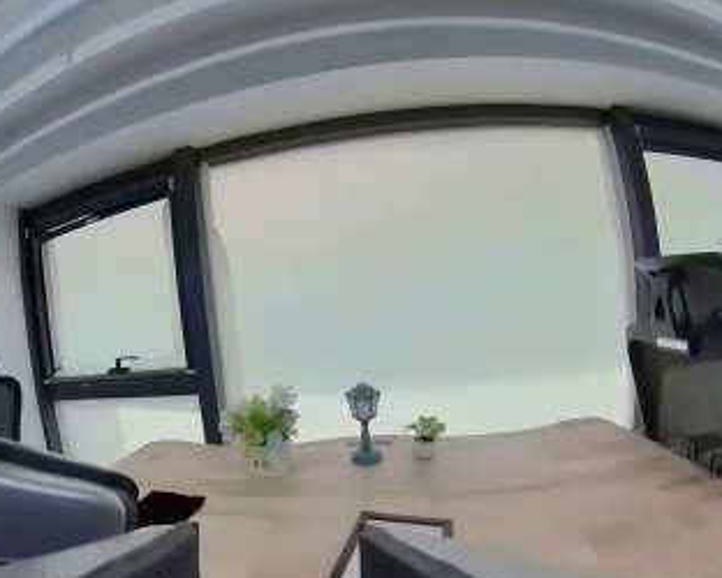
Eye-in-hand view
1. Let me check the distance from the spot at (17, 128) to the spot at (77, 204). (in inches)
My estimate is 17 in.
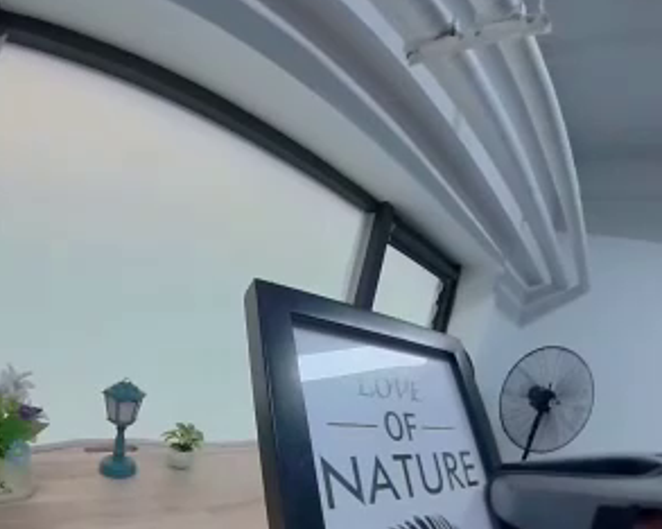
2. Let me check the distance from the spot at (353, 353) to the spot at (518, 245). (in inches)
My estimate is 96 in.
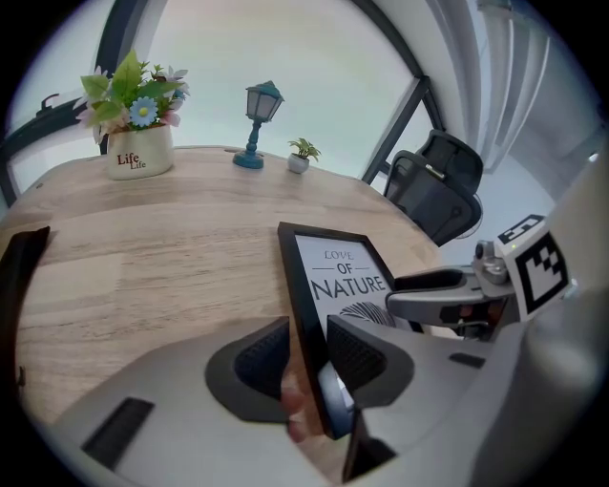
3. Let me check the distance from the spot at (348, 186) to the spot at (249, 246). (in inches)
My estimate is 19 in.
